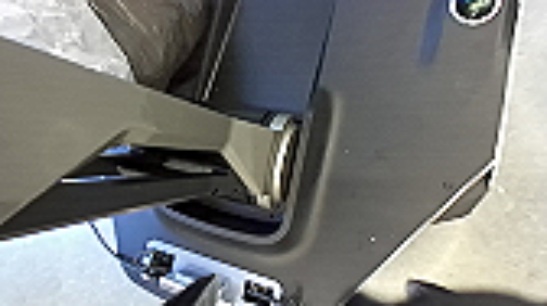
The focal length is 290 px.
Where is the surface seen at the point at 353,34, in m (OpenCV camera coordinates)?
(0.108, -0.160, 0.395)

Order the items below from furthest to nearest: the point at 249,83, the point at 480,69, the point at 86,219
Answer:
the point at 249,83, the point at 480,69, the point at 86,219

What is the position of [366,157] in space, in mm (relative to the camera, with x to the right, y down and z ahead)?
(117, 6, 368)

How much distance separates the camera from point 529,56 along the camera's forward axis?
549 mm

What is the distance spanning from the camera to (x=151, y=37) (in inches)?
13.64

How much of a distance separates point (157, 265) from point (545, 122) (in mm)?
726

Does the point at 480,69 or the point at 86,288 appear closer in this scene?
the point at 480,69

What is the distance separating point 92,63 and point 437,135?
38.5cm

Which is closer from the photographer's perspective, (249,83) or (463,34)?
(463,34)

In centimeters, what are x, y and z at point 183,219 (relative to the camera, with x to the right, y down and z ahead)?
(-13.6, 10.2, 45.0)

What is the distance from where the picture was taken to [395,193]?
1.160ft

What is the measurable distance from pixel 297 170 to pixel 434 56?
0.218 m

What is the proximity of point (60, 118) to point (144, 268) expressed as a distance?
0.416 metres

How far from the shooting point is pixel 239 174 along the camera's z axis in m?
0.292

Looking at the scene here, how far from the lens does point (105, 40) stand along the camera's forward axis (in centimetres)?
29.8

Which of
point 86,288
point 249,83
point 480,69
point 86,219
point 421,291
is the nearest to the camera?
point 421,291

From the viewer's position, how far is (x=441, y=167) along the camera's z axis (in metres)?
0.342

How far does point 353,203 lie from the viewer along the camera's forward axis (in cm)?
36.6

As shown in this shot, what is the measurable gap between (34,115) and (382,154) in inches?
13.28

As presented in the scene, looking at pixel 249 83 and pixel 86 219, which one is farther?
pixel 249 83

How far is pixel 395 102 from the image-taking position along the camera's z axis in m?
0.368

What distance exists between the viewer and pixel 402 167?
35.5 centimetres

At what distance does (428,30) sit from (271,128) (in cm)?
23.0
